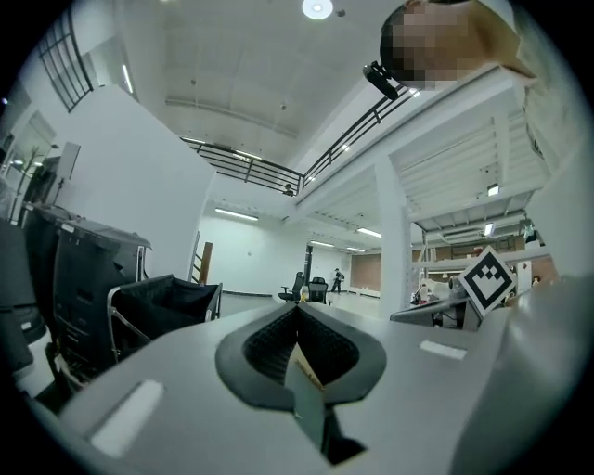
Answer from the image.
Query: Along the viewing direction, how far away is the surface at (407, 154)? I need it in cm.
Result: 124.6 cm
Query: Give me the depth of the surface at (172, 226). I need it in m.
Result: 1.109 m
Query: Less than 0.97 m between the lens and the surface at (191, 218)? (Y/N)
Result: N
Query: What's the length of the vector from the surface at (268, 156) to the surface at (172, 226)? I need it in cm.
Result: 617.4 cm
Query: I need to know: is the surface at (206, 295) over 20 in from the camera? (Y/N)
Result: Y
